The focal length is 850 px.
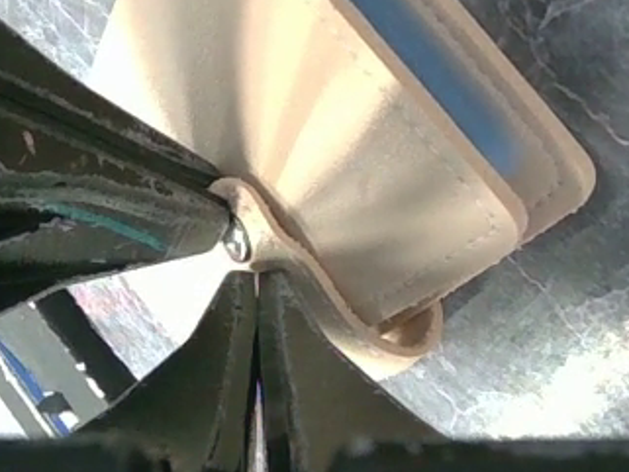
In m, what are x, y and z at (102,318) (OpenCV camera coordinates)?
(-0.068, 0.026, 0.268)

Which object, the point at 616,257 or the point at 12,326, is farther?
the point at 12,326

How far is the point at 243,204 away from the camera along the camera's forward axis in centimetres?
14.1

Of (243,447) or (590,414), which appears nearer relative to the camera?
(243,447)

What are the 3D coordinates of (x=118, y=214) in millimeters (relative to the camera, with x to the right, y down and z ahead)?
(-29, -3, 122)

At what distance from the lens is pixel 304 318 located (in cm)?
11.8

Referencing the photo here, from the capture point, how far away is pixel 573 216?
4.65 inches

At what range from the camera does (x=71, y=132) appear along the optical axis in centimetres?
11.2

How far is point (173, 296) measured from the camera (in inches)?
7.26

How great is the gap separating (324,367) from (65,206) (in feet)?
0.142

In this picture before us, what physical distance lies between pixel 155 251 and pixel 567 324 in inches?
2.59

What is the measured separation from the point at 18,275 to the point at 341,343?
0.173 ft

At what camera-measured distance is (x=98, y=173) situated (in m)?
0.112

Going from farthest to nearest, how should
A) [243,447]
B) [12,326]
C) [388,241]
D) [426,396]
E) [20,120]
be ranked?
[12,326]
[426,396]
[388,241]
[20,120]
[243,447]

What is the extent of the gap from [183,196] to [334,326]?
0.033 metres

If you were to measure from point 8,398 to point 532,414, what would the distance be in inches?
11.70

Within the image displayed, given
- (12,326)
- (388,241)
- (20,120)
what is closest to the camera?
(20,120)

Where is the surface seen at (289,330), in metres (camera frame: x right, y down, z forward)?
(-0.004, 0.012, 0.111)

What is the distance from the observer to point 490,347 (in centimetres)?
14.3

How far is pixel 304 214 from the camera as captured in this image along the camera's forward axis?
0.442ft

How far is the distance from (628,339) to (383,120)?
4.6 cm

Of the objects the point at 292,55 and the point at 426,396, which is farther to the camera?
the point at 426,396

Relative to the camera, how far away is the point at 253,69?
0.412 ft
